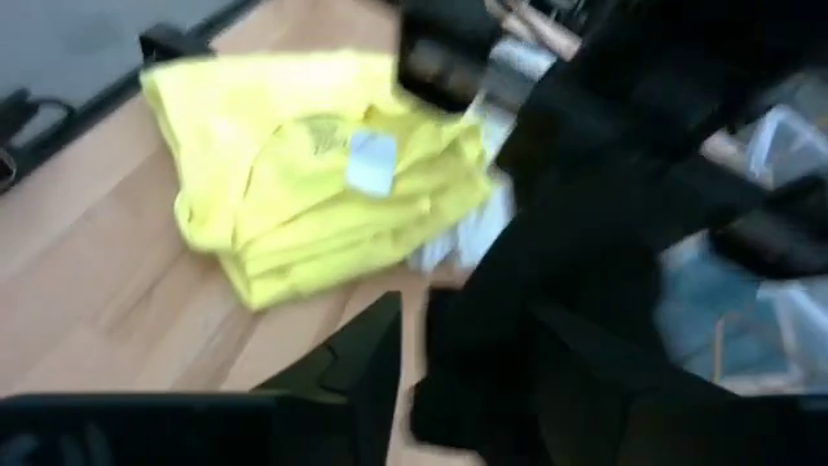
**Determine whether the white tag at (371, 162) must be displaced right or left in the image frame to align with the gripper.
A: left
B: right**
B: right

**Could you check whether the gripper is right or left of the yellow cloth at (260, 114) in this image?
A: right
B: left**
A: right

**If the gripper moves 19 centimeters straight forward, do its fingertips overshoot the position level with the yellow cloth at (260, 114)?
A: No
B: Yes**
A: No

